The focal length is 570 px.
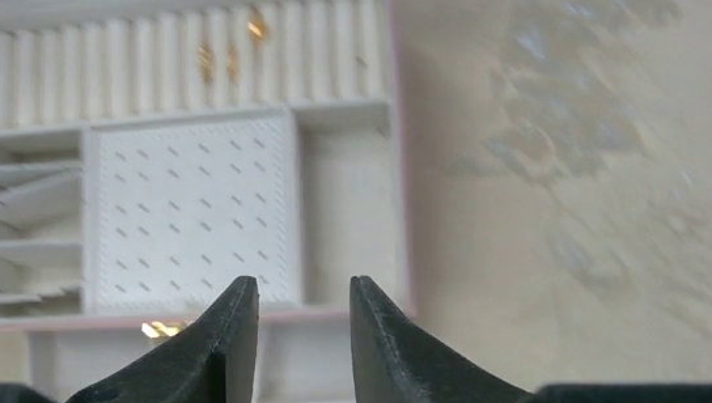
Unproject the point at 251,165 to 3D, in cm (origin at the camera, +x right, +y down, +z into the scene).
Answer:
(-5.3, -1.8, 28.2)

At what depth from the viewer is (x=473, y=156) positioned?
1.161 ft

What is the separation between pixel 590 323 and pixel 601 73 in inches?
5.92

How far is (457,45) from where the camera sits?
367 mm

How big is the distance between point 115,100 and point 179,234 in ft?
0.276

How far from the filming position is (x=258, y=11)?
11.90 inches

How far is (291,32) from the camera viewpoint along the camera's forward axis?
0.984ft

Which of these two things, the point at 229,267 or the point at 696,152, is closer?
the point at 229,267

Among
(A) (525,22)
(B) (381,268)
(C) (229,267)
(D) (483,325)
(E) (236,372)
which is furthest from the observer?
(A) (525,22)

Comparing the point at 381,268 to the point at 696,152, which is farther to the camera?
the point at 696,152

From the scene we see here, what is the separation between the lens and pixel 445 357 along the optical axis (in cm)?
9.1

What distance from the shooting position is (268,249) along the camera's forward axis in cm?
27.3

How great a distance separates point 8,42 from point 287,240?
194mm

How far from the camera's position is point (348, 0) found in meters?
0.301

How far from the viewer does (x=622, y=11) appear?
367 millimetres

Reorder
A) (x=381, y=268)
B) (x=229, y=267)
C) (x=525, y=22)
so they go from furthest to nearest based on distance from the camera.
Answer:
(x=525, y=22)
(x=381, y=268)
(x=229, y=267)

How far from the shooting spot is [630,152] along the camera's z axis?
35.1cm

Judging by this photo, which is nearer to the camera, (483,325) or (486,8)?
(483,325)

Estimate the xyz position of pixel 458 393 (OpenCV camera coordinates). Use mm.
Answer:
(13, 25, 75)

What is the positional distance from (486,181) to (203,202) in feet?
0.558

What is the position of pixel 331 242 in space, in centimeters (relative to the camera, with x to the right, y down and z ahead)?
(-1.4, 2.2, 30.5)

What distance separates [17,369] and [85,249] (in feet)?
0.438

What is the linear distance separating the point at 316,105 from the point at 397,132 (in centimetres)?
4.3
